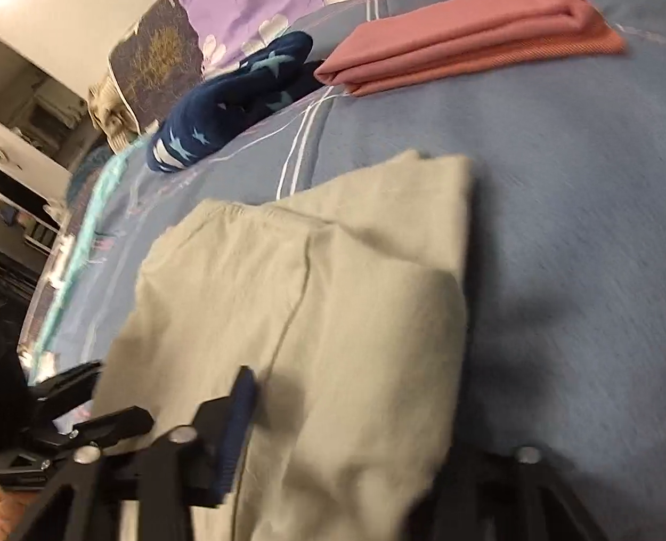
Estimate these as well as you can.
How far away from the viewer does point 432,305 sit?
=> 9.0 centimeters.
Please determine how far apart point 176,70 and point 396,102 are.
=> 115.7 centimeters.
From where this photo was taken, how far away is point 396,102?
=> 17.6 centimeters.
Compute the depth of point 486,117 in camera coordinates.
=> 12.9 centimeters.
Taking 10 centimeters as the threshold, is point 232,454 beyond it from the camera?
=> Nope.
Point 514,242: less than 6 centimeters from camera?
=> Nope.
